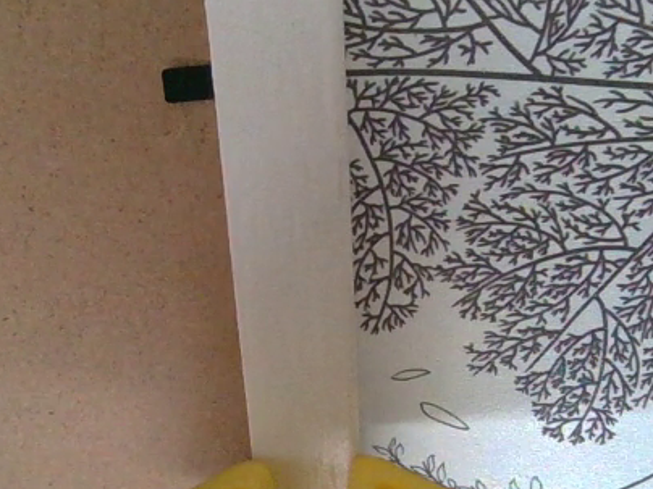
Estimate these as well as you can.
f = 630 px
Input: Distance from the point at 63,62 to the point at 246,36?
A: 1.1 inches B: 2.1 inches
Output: A
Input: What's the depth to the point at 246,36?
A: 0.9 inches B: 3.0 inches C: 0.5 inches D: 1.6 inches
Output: B
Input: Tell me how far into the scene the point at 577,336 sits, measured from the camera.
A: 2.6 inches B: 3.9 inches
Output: B
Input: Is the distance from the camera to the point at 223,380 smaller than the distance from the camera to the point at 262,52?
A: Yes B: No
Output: B
